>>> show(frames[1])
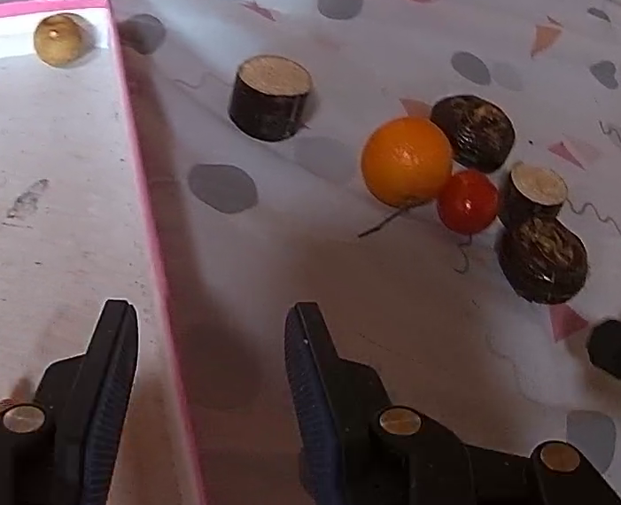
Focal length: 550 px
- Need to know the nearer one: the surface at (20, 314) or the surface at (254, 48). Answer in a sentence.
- The closer one is the surface at (20, 314).
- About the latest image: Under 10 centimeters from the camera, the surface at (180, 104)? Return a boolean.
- False
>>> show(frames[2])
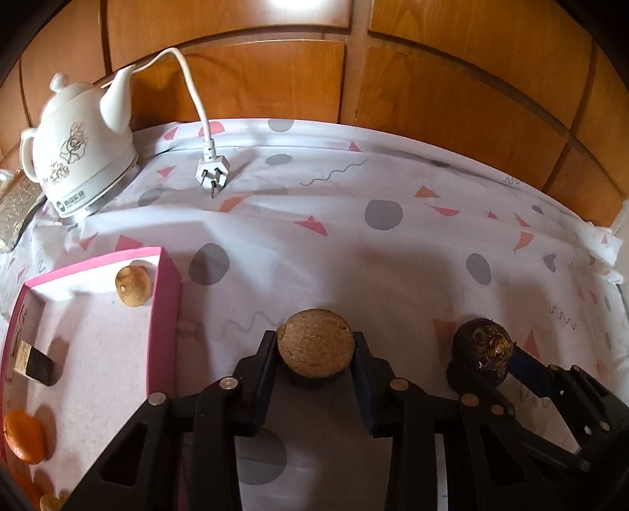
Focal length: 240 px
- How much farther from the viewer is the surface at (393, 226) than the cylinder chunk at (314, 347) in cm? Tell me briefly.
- Approximately 8.1 centimeters.
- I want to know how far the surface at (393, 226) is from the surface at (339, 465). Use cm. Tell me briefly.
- About 16.7 centimeters, straight-line.
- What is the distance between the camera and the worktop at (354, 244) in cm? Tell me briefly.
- Somewhere near 17.1 centimeters.
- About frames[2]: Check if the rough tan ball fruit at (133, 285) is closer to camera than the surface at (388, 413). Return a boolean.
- False
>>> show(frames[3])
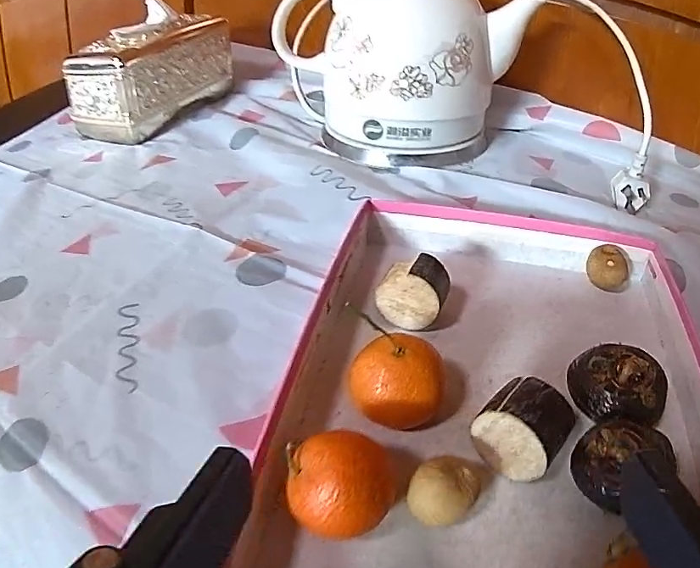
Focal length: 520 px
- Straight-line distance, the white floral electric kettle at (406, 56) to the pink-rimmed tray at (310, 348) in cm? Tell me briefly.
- Best guess: 25.4 centimeters.
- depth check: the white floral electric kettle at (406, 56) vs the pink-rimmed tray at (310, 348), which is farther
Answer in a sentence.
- It's the white floral electric kettle.
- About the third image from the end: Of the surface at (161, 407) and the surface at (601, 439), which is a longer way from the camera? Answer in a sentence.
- The more distant is the surface at (601, 439).
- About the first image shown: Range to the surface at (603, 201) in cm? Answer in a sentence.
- That's 29.5 centimeters.
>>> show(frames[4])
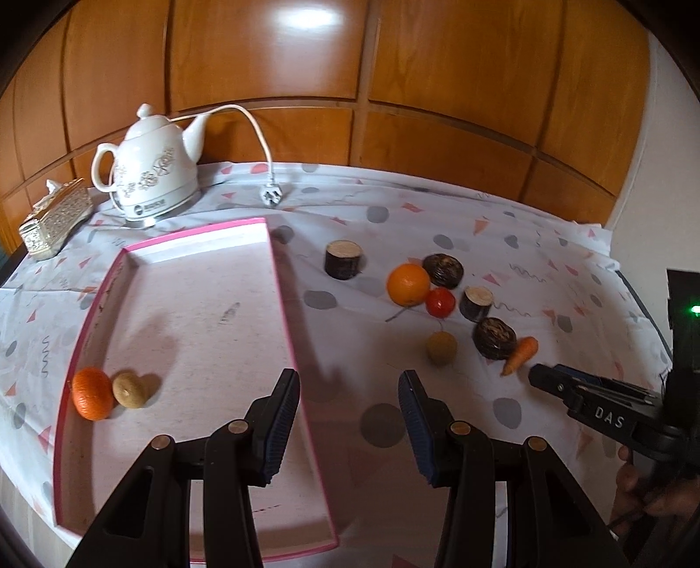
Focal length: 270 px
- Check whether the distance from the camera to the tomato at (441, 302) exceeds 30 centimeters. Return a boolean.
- False
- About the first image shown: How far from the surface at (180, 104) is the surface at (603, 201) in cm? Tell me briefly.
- Around 24.9 centimeters.
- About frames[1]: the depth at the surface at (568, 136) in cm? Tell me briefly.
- Approximately 32.6 centimeters.
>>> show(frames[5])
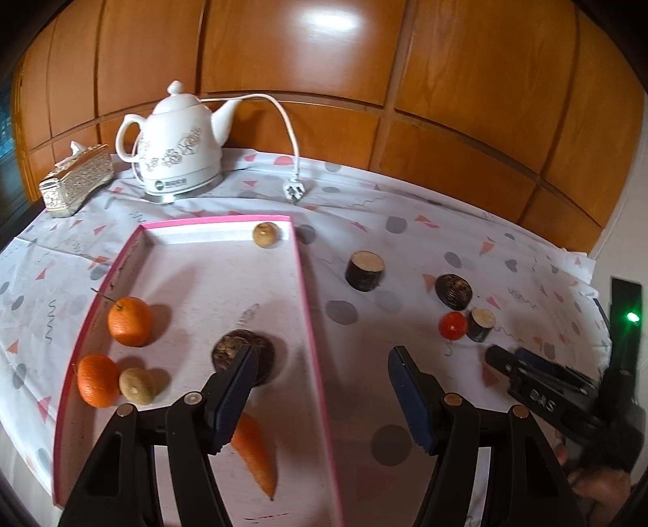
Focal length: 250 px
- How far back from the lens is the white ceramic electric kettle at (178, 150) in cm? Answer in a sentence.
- It's about 28.2 centimeters away.
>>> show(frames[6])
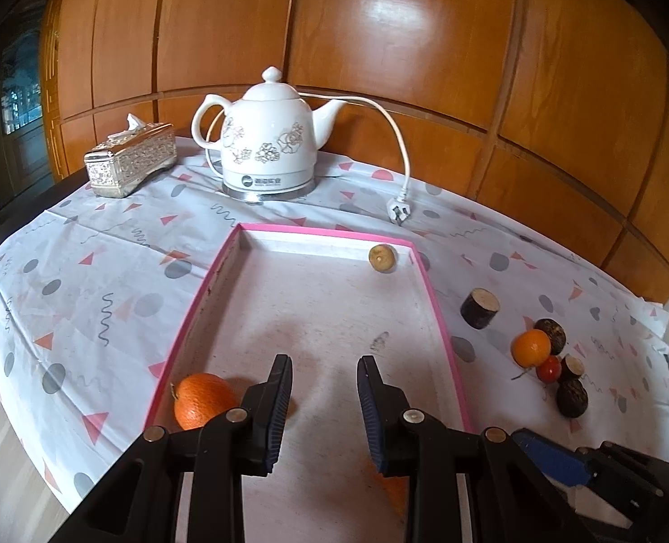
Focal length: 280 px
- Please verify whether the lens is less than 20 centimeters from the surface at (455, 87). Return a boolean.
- False
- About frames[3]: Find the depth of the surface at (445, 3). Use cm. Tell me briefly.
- 36.3 centimeters.
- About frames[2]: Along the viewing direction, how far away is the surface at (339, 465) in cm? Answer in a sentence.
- It's roughly 8.8 centimeters from the lens.
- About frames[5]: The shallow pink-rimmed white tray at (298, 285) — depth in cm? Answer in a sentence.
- The depth is 20.3 centimeters.
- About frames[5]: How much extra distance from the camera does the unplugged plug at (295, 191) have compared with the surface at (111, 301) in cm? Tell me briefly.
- 18.7 centimeters behind.
